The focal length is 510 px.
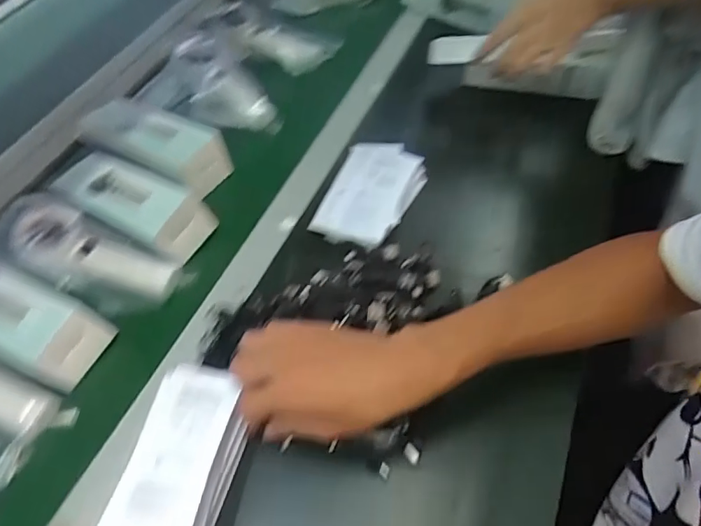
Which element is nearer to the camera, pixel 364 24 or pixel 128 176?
pixel 128 176

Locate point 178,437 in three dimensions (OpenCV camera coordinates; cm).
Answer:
(-12.2, 12.3, 36.4)

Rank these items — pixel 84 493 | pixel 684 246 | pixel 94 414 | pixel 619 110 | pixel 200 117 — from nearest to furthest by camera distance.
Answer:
1. pixel 684 246
2. pixel 84 493
3. pixel 94 414
4. pixel 619 110
5. pixel 200 117

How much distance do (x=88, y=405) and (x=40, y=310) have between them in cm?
10.7

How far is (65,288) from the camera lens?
478 millimetres

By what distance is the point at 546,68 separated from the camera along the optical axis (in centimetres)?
55.9

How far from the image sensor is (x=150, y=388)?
45.5 centimetres

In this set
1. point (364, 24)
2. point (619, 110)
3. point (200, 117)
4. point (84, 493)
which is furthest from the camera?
point (364, 24)

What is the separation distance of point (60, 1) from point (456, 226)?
109.5 cm

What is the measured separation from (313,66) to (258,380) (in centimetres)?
50.7

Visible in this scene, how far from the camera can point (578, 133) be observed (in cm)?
66.4

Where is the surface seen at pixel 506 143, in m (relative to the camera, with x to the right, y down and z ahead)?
(0.197, -0.151, 0.649)

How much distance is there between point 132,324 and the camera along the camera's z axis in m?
0.51

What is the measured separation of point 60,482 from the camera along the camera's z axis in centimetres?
46.1

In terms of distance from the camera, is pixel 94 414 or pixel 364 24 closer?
pixel 94 414

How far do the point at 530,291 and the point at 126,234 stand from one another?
38.6 centimetres

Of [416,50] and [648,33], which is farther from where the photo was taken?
[416,50]

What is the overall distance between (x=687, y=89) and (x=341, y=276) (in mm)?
378

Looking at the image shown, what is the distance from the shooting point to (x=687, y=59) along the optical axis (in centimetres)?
47.8

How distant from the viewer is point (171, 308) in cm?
52.5

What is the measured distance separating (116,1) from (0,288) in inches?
37.61

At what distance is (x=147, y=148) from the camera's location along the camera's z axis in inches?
23.48

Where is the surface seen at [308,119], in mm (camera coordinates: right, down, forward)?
(-74, -250, 900)
